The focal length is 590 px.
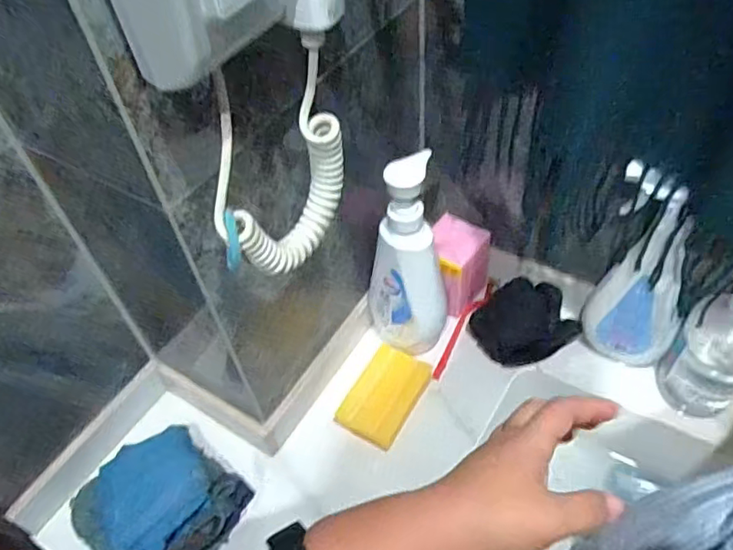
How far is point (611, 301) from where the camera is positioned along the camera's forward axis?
24.27 inches

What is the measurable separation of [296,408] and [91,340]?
223 millimetres

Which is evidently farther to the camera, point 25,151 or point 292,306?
point 292,306

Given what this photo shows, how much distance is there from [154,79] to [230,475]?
420 mm

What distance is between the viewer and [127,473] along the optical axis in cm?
56.7

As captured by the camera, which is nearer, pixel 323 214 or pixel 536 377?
pixel 323 214

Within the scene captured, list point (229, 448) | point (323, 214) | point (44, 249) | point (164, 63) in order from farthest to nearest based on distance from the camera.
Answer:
point (229, 448)
point (44, 249)
point (323, 214)
point (164, 63)

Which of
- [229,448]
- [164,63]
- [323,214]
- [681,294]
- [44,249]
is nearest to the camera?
[164,63]

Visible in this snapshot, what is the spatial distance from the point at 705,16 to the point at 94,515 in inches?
27.00

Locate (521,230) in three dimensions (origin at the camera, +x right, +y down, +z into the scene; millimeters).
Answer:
(187, -54, 707)

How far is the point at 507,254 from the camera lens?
73.5 centimetres

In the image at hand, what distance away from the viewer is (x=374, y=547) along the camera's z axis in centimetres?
31.1

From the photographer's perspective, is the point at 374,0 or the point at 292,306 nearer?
the point at 374,0

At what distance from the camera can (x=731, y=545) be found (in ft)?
0.956

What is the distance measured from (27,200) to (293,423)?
0.343 m

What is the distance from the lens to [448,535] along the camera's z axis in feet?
1.047

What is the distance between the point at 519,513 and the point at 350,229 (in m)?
0.375

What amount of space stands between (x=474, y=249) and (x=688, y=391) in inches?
10.72

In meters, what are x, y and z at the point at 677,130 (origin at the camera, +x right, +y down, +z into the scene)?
(0.258, -0.119, 0.486)

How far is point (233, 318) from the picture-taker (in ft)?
1.632

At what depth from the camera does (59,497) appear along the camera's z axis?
60.8 centimetres

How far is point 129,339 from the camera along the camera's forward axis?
63.3 centimetres

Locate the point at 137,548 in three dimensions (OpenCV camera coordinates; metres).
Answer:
(-0.207, 0.247, 0.531)
